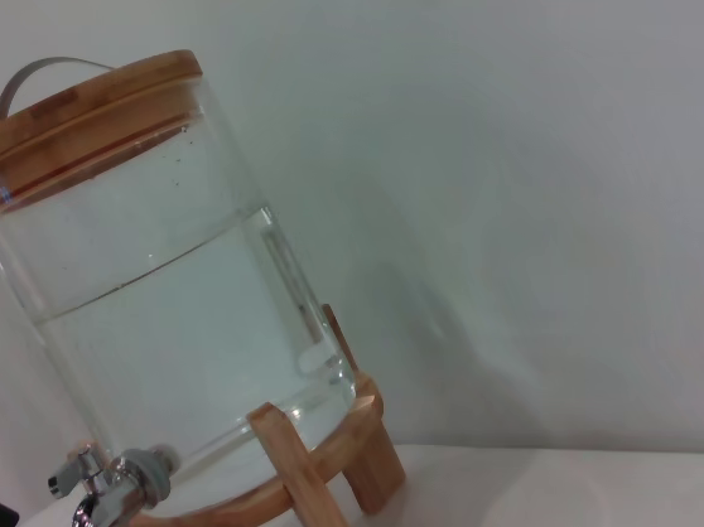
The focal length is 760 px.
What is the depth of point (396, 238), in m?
0.52
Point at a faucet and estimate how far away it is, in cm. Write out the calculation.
Location: (130, 483)
Edges: (81, 449), (133, 515)
Span in the image = √((133 - 81)² + (515 - 449)²) = 84 px
True span ≈ 4.4 cm
Distance from the camera = focal length · true span / span in the image = 760 · 4.4 / 84 = 39.8 cm
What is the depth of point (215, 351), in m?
0.39
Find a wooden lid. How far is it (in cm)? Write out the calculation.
Location: (54, 145)
Edges: (54, 94), (92, 175)
Span in the image = √((92 - 54)² + (175 - 94)²) = 89 px
True span ≈ 4.2 cm
Distance from the camera = focal length · true span / span in the image = 760 · 4.2 / 89 = 35.9 cm
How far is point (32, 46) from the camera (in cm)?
70.4
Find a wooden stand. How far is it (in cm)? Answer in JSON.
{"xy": [307, 479], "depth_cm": 36.7}
